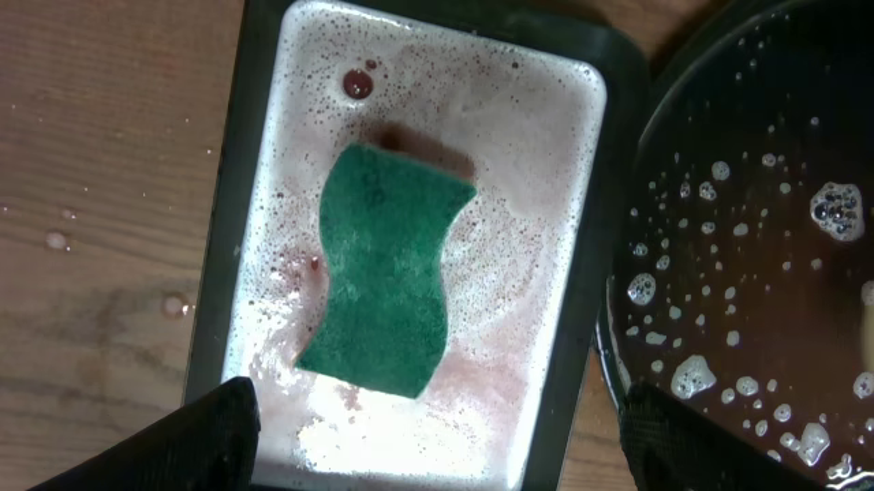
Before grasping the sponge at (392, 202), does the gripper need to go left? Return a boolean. True
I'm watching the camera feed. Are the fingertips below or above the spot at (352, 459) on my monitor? Above
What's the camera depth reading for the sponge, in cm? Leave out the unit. 21
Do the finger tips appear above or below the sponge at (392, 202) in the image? Below
